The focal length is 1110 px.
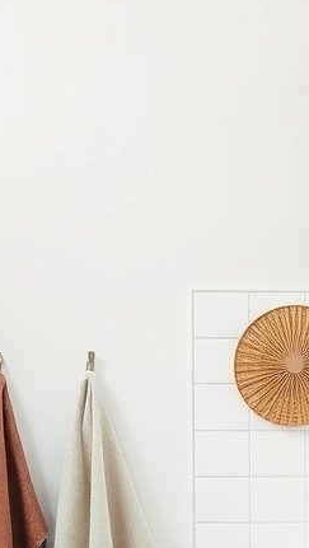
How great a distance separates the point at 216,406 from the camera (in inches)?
114

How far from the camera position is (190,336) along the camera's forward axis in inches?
114

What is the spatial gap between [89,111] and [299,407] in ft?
3.12

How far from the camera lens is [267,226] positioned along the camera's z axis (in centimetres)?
293

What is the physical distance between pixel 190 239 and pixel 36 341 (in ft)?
1.59

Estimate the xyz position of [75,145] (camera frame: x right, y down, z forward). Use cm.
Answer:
(-21, -33, 296)

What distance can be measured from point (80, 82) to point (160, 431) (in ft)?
3.09

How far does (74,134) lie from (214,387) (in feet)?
2.49

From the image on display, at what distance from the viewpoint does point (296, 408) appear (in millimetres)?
2862

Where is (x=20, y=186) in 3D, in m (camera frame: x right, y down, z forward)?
(-0.35, -0.23, 2.96)

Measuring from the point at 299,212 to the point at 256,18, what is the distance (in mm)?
520

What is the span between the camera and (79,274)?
2938mm

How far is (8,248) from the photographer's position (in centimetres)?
295

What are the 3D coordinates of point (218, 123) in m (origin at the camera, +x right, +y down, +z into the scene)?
(0.17, -0.39, 2.96)

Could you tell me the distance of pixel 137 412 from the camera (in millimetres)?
2902

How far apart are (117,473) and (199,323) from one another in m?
0.44

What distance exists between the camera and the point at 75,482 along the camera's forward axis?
2.82 meters

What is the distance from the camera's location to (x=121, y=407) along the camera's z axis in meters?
2.90
